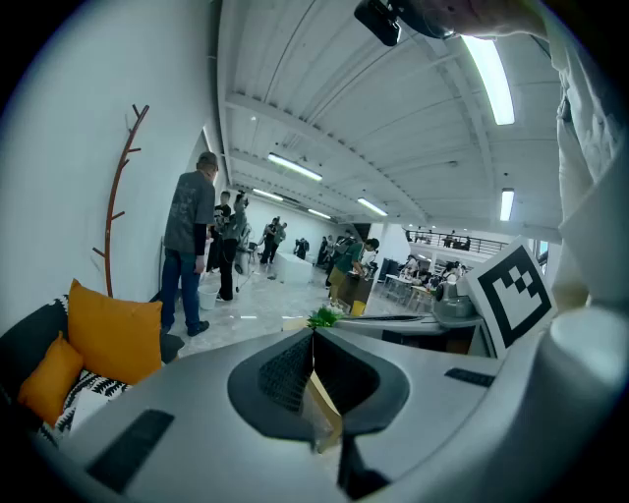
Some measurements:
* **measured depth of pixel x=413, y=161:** 6.4ft
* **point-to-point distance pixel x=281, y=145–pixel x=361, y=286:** 10.3ft
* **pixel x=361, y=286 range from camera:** 8.7ft
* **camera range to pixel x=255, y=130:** 7.1ft
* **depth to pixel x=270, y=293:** 8.6ft
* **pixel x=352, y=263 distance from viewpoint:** 8.3ft
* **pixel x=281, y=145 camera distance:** 8.4ft
